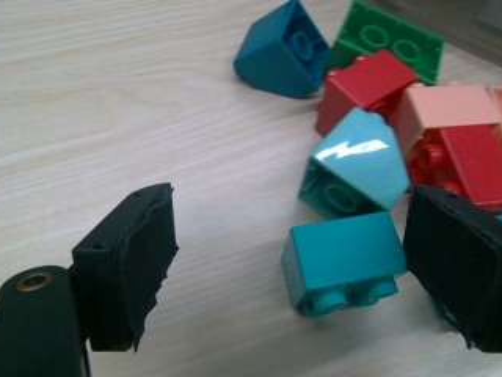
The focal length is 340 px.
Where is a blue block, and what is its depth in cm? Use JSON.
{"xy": [283, 52], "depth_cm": 14.6}
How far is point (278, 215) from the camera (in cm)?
13.9
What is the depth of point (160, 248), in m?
0.09
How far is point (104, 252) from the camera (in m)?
0.07
